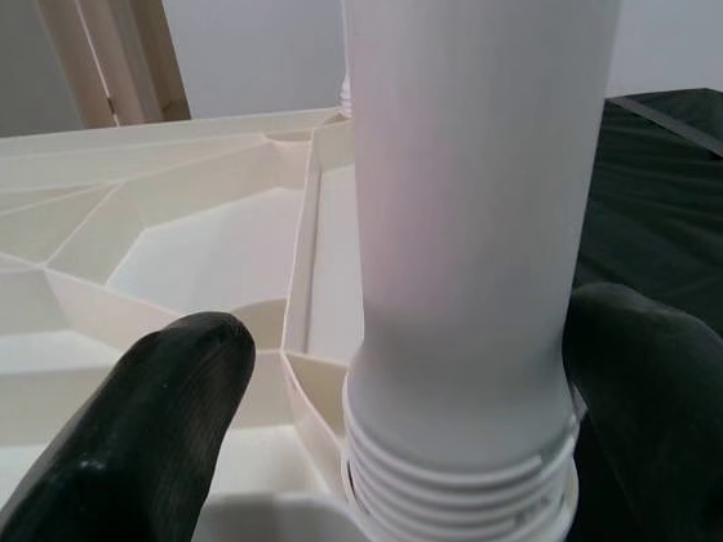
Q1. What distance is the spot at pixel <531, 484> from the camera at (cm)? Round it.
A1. approx. 9 cm

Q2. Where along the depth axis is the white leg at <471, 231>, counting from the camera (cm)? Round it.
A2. approx. 7 cm

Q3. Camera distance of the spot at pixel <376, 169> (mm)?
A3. approx. 72 mm

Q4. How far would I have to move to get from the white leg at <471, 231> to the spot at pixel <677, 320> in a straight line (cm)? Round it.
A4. approx. 3 cm

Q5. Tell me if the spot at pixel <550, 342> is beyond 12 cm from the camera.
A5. no

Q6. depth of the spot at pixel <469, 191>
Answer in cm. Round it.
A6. approx. 7 cm

